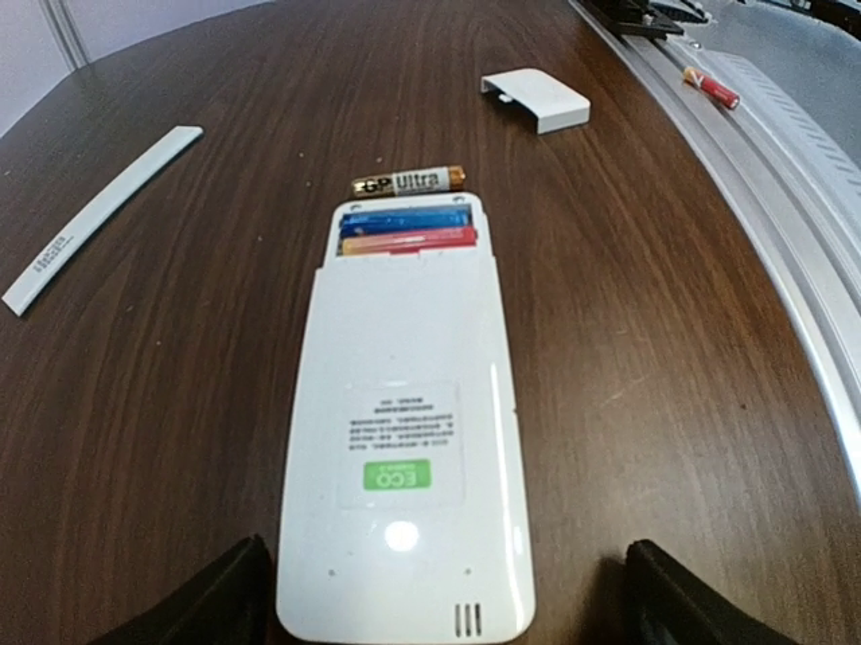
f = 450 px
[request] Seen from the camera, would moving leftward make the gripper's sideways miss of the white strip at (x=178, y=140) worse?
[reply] no
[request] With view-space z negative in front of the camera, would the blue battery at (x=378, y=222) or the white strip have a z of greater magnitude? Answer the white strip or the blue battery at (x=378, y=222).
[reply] the white strip
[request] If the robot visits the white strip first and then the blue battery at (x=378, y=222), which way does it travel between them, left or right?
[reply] right
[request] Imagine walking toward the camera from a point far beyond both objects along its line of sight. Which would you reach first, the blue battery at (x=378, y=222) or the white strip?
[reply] the white strip
